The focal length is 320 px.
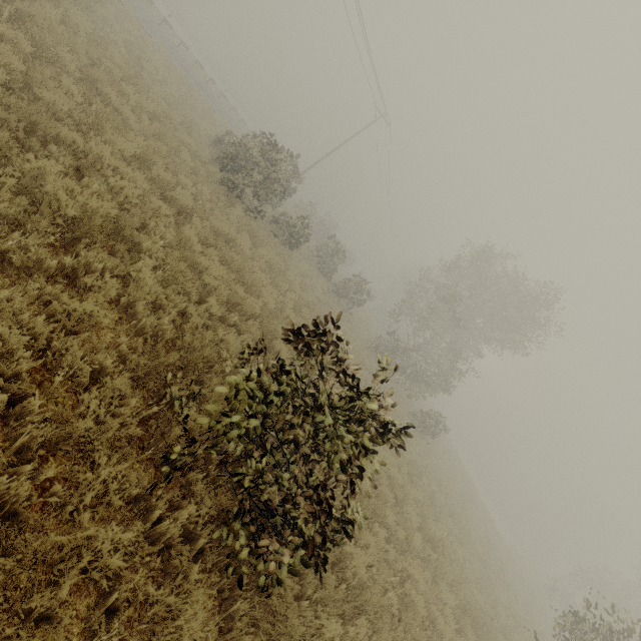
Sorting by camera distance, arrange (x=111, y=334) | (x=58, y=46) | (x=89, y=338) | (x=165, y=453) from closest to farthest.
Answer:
1. (x=165, y=453)
2. (x=89, y=338)
3. (x=111, y=334)
4. (x=58, y=46)

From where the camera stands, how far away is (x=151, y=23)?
2159 cm

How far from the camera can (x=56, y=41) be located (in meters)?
7.02

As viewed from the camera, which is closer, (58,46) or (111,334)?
(111,334)

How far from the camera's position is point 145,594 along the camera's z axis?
3.01m

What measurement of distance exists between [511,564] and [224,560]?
1195 inches

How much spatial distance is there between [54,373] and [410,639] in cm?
729

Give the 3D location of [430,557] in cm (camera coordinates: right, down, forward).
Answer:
(346, 748, 1012)

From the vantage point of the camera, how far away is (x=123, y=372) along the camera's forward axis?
3918 mm

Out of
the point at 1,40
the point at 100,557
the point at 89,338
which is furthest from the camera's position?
the point at 1,40

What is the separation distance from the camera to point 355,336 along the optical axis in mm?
20922

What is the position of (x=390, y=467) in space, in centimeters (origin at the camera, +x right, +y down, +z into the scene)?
(237, 500, 1093)

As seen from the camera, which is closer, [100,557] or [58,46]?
[100,557]

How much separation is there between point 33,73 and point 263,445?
24.3 ft

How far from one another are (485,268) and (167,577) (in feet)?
94.4

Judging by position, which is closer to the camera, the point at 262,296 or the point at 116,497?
the point at 116,497

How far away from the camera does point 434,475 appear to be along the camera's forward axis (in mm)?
19062

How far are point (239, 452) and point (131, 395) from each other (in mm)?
1705

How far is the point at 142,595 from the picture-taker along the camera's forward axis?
3.12 m

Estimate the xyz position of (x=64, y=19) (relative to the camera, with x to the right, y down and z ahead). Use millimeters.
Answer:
(-6936, -8158, 8688)
